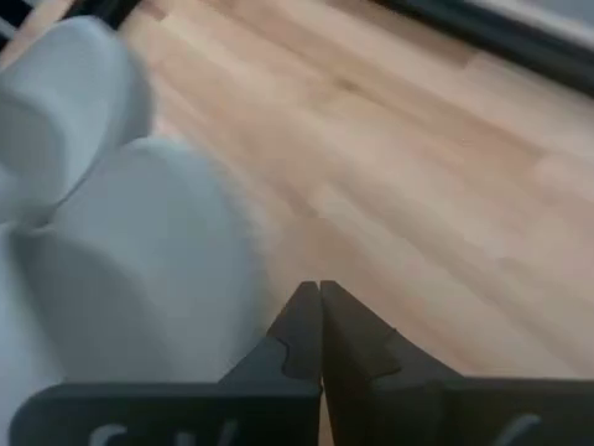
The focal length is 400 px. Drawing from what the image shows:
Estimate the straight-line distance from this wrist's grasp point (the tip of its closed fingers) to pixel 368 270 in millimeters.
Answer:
160

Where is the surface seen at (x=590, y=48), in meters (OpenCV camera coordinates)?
(0.169, -0.100, 0.235)

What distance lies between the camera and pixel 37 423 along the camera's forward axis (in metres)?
0.034

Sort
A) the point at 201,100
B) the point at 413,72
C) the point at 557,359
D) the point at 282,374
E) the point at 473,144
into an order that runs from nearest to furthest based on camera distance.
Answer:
the point at 282,374 → the point at 557,359 → the point at 473,144 → the point at 413,72 → the point at 201,100

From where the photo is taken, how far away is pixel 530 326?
8.74 inches

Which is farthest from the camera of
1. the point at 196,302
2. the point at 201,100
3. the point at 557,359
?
the point at 201,100

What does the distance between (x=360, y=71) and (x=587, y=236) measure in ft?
0.604

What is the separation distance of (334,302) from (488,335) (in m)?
0.175

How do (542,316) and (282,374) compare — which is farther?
(542,316)

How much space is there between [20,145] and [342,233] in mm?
192

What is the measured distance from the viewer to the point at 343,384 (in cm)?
7.8

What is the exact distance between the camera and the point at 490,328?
0.229 meters

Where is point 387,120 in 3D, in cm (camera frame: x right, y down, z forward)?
(6.4, -7.2, 28.7)

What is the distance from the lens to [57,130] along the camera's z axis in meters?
0.155

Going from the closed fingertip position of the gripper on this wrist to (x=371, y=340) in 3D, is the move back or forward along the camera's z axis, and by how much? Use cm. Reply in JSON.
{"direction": "back", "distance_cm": 3.8}

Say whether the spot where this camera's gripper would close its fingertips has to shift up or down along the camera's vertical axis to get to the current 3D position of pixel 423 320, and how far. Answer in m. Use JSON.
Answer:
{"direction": "down", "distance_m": 0.039}

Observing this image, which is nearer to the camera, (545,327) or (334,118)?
(545,327)

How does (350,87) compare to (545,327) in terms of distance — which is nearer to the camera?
(545,327)

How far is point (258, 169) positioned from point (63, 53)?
173 millimetres

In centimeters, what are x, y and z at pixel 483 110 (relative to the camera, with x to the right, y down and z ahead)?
(12.0, -7.2, 26.3)

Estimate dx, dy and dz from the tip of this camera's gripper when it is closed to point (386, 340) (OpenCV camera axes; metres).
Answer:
(0.010, 0.002, -0.037)

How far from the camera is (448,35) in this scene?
28.6 cm

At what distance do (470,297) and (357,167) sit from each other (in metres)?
0.113

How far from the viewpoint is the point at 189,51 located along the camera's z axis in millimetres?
386

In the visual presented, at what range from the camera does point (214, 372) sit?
4.29 inches

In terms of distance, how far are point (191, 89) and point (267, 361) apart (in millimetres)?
354

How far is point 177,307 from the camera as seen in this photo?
11.7cm
